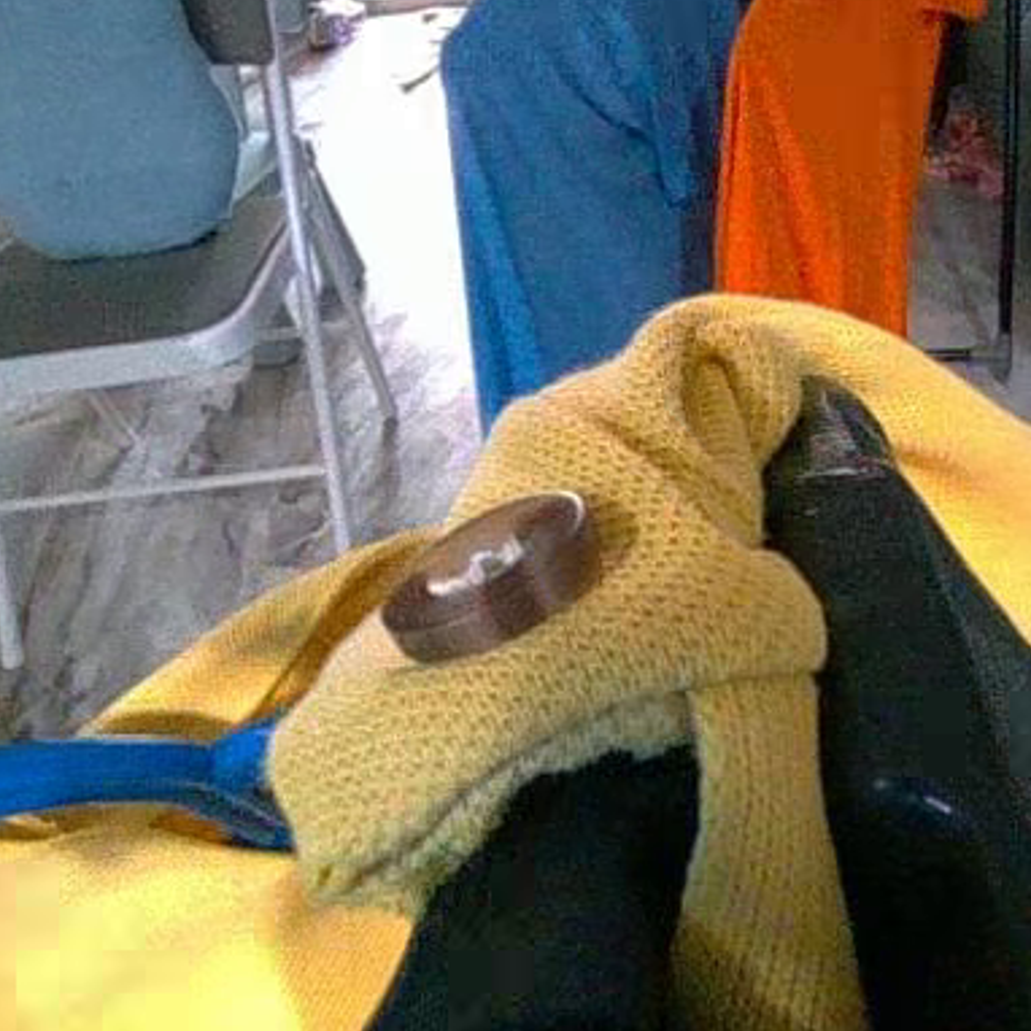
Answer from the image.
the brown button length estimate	1.3cm
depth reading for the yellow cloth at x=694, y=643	5.9cm
